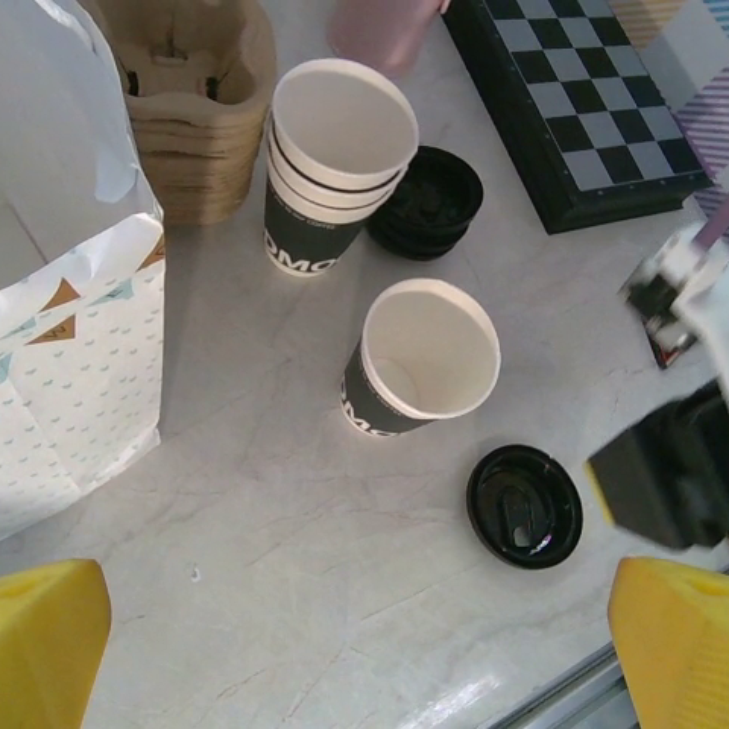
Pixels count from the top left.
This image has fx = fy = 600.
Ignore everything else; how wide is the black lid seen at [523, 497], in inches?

approx. 3.5 in

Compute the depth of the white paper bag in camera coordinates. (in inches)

approx. 8.0 in

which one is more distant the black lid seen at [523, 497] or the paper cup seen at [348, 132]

the black lid

